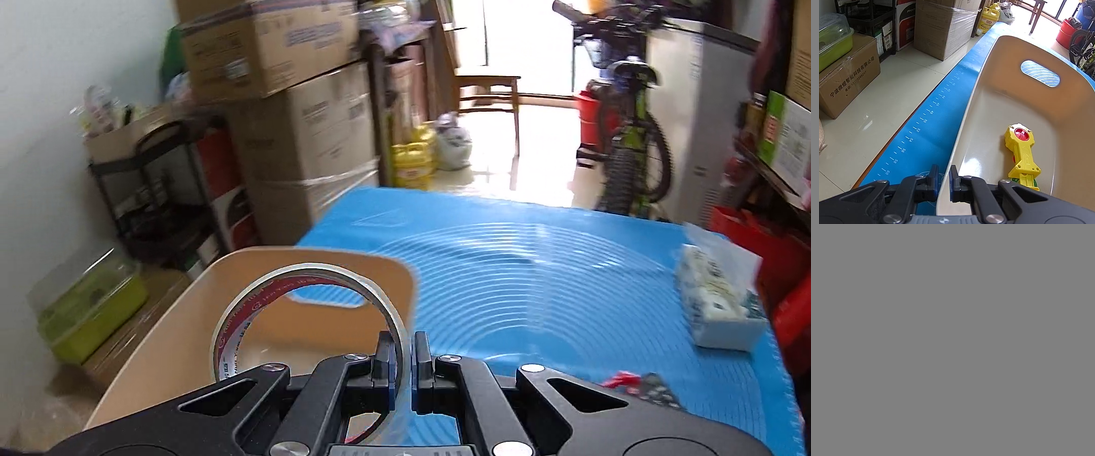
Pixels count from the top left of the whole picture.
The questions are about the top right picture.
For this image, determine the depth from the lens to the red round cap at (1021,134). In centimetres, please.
25.3 cm
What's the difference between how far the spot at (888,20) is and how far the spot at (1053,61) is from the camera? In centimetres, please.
56.2 cm
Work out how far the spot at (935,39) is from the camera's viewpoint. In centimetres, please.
97.5 cm
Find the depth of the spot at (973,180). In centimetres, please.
9.9 cm
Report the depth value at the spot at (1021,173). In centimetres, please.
20.9 cm
